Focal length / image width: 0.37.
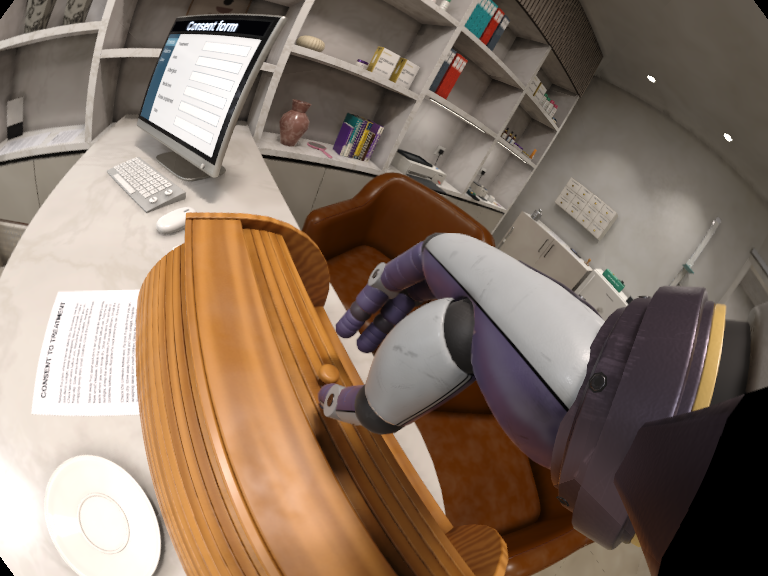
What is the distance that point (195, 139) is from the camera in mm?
497

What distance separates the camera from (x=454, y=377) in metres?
0.081

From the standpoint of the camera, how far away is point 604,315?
6.150ft

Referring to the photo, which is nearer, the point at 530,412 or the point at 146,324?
the point at 530,412

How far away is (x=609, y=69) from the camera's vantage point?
1.561 meters

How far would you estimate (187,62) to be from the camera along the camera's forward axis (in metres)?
0.438

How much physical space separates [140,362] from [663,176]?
3.467m

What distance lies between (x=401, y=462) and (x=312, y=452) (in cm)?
23.0

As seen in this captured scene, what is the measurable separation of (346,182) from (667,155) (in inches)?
120.44

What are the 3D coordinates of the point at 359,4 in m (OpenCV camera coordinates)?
(-0.130, -1.503, 0.954)

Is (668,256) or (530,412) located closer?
(530,412)

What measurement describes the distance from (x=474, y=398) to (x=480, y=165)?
1744mm

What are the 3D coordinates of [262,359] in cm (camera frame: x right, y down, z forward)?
(-8.5, 5.0, 18.1)

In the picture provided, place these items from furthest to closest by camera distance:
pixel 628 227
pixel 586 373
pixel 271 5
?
pixel 628 227 > pixel 271 5 > pixel 586 373

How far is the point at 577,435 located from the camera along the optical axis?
0.039m

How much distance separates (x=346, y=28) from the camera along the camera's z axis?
41.24 inches

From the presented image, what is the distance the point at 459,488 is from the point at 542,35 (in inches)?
98.81

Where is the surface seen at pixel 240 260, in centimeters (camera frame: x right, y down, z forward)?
(-13.4, -2.6, 24.0)

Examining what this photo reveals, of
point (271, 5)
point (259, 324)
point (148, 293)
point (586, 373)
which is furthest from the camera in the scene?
point (271, 5)

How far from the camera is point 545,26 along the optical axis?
108.7 cm

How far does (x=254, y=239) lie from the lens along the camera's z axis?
287 mm

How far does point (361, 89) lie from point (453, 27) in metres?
0.658

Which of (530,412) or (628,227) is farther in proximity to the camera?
(628,227)
